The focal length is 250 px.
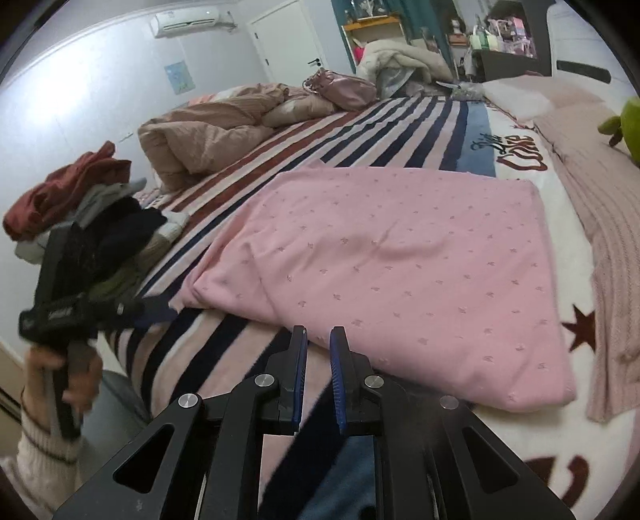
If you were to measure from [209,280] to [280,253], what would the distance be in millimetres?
84

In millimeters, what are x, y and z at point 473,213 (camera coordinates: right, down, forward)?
(159, -59, 204)

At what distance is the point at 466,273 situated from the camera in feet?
0.522

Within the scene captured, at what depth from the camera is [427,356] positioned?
12.6cm

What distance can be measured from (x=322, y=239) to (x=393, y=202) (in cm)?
9.5

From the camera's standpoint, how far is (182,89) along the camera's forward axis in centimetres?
185.8

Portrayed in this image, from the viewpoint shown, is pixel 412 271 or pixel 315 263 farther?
pixel 315 263

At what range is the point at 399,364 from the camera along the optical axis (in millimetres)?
136

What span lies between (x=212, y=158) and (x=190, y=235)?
1.260 ft

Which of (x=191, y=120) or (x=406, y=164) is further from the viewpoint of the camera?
(x=191, y=120)

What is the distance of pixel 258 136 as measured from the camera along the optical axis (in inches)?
31.80

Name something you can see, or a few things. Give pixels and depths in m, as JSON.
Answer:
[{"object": "striped blanket", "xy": [360, 132], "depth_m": 0.597}, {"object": "crumpled beige duvet", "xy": [212, 128], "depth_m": 0.662}, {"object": "pink bag", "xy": [344, 90], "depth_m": 0.803}]

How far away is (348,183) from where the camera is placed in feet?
0.957

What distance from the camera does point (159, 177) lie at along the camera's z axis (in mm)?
653

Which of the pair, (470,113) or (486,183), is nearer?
(486,183)

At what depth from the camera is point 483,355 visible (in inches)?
4.37

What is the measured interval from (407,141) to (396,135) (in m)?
0.065

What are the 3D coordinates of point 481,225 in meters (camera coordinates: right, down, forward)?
(0.157, -0.044, 0.190)
